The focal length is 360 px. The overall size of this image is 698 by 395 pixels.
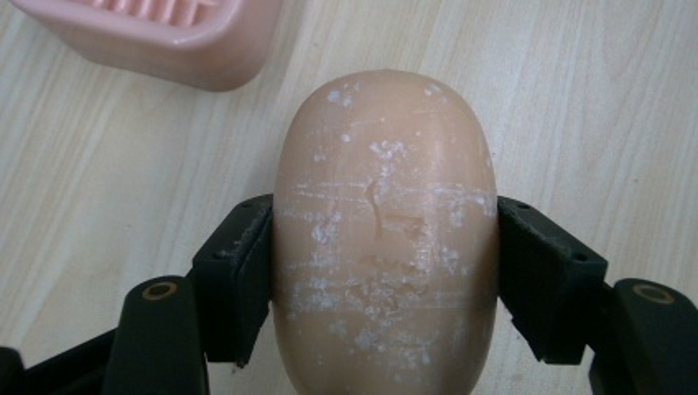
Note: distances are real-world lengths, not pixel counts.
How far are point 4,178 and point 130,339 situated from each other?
0.14 m

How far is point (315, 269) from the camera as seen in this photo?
0.243 ft

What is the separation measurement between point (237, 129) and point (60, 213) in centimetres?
7.8

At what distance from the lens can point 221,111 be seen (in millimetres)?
146

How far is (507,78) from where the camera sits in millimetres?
148

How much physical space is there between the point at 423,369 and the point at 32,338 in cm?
15.4

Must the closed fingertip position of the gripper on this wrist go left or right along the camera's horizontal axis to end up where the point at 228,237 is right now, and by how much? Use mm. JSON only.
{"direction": "left", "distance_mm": 35}

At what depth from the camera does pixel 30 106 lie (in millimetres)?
145

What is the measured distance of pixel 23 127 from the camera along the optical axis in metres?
0.14

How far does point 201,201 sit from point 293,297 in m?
0.08

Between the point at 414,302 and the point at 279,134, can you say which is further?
the point at 279,134

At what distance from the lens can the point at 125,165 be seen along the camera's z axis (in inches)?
5.64

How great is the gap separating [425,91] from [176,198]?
0.11 metres

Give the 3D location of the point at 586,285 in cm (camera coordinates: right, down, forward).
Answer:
(4.5, 1.7, 6.7)

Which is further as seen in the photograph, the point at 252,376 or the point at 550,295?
the point at 252,376

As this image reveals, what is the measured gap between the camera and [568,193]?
0.475ft

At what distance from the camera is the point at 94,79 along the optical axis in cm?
14.6

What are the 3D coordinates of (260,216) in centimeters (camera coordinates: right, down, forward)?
(-2.0, 0.4, 8.3)

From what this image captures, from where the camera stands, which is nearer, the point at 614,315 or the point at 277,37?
the point at 614,315

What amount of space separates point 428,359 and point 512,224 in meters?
0.04

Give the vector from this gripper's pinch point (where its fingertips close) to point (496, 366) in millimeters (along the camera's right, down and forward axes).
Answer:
(48, 58, 25)

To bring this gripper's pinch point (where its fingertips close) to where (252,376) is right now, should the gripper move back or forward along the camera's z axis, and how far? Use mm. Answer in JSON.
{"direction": "forward", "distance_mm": 24}

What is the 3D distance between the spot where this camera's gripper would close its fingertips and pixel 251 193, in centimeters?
5.8

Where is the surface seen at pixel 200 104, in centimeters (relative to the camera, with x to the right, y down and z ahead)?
(-6.1, -3.8, 14.6)

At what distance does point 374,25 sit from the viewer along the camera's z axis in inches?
5.90
